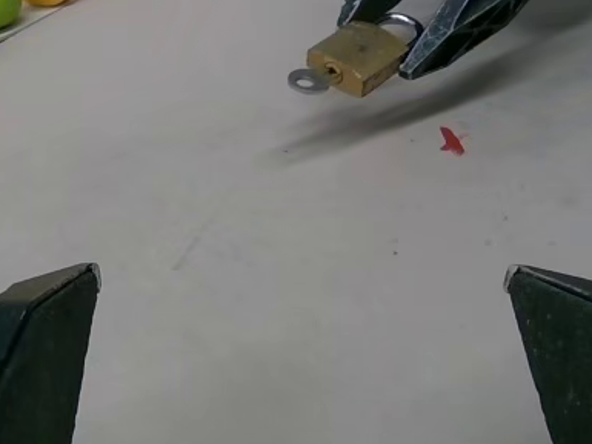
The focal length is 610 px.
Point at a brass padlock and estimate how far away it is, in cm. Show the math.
Location: (362, 54)
Edges: (307, 93), (413, 20)
Span in pixels = sqrt((413 - 307)^2 + (93 - 20)^2) = 129 px
Actual span: about 4.2 cm
Depth = focal length * actual span / span in pixels = 610 * 4.2 / 129 = 19.9 cm
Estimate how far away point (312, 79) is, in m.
0.19
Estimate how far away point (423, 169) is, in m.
0.19
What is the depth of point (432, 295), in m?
0.16
